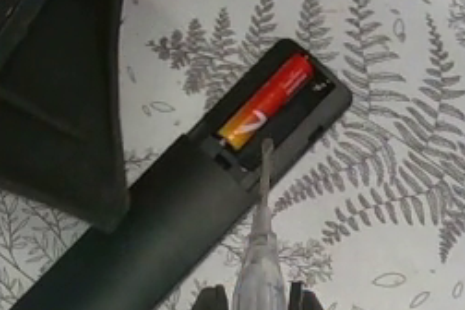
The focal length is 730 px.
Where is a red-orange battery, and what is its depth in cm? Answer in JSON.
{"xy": [298, 71], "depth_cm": 27.1}
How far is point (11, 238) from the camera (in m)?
0.27
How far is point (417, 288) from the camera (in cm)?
27.4
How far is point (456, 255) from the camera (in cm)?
27.6
